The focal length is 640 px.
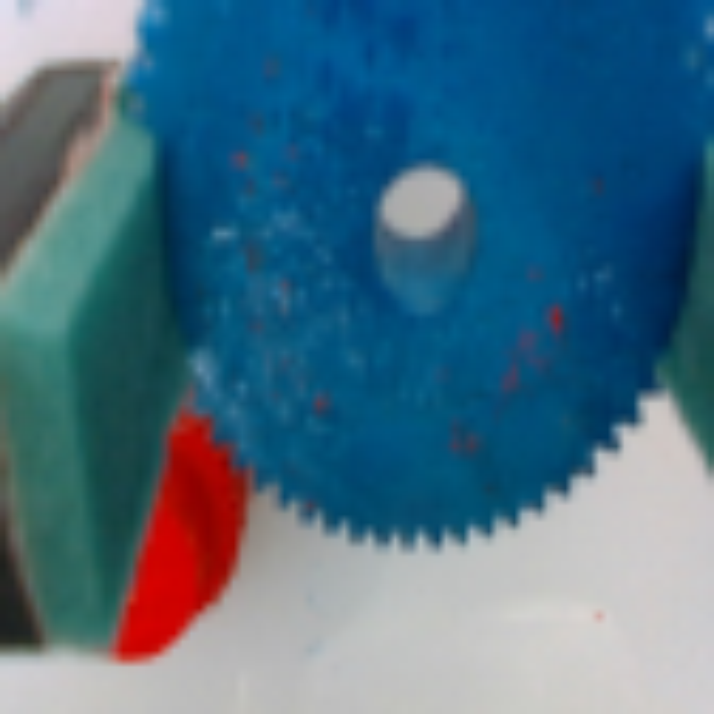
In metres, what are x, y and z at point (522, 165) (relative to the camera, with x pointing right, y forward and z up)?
(0.025, 0.095, 0.030)

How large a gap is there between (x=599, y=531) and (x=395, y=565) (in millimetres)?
119

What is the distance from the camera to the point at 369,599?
353 mm

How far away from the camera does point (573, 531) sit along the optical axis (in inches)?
13.66

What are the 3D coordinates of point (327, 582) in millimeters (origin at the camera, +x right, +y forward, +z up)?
(-19, 344, -125)

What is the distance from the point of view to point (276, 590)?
34.0 centimetres

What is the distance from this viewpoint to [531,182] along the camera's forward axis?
9.6 cm

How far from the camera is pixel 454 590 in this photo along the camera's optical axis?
14.03 inches

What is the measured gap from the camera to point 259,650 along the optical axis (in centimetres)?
35.6

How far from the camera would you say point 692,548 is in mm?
358

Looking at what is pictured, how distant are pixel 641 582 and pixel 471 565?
114 millimetres

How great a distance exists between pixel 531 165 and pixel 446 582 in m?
0.303

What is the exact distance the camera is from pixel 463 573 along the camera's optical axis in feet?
1.152

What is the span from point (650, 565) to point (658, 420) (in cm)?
9.9
